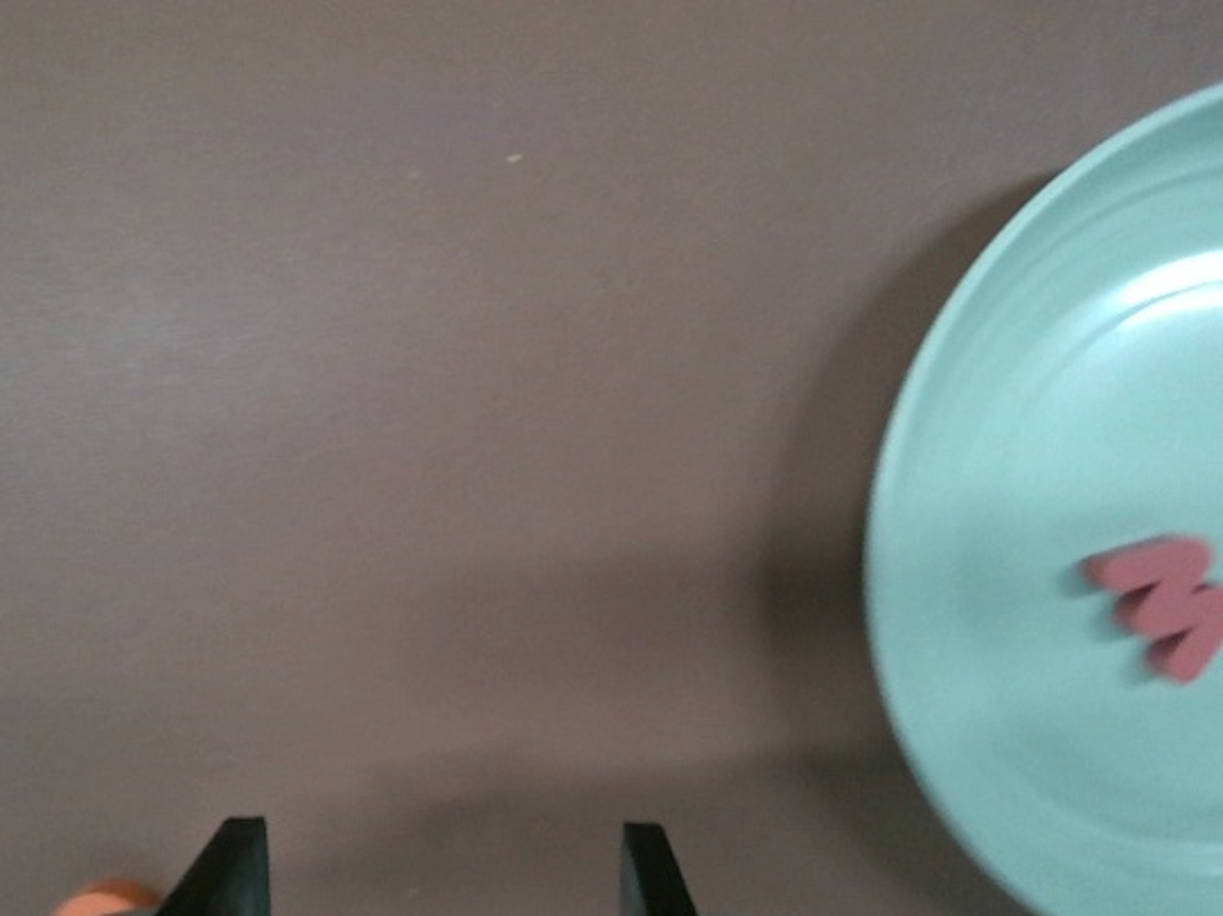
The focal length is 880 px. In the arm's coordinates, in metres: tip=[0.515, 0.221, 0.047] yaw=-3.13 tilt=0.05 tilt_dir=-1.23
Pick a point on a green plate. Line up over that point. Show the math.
Green plate: at (1054, 438)
Going straight down, the gripper lands at: (464, 770)
Gap right in the picture ≈ 0.139 m
Gap up in the picture ≈ 0.080 m
Picture right, in the arm's axes = (cos(yaw), sin(yaw)) = (cos(-3.13), sin(-3.13)) = (-1.000, -0.012)
Picture up, in the arm's axes = (-sin(yaw), cos(yaw)) = (0.012, -1.000)
Move = gap right × picture right + gap up × picture up = 0.139 × (-1.000, -0.012) + 0.080 × (0.012, -1.000) = (-0.138, -0.082) m
New position = tip + move = (0.515, 0.221) + (-0.138, -0.082) = (0.377, 0.139) m
Length of the move = √((-0.138)² + (-0.082)²) = 0.161 m
Lined up before moving (within 0.02 m)? 0.161 ≥ 0.02, so no
